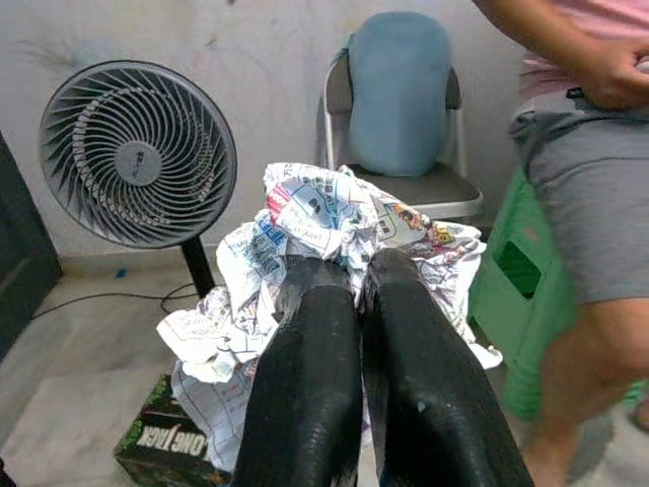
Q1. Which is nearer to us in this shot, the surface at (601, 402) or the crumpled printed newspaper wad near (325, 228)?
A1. The nearer one is the crumpled printed newspaper wad near (325, 228).

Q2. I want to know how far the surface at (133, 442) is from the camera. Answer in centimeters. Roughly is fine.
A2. Depth: 78 cm.

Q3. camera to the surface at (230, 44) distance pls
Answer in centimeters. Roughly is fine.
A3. Close to 114 cm.

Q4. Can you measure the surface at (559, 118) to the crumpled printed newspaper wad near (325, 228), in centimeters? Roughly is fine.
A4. I'd say 71 cm.

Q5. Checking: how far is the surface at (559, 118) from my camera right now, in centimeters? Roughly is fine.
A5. It's 66 cm away.

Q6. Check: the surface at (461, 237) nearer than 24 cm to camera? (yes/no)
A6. yes

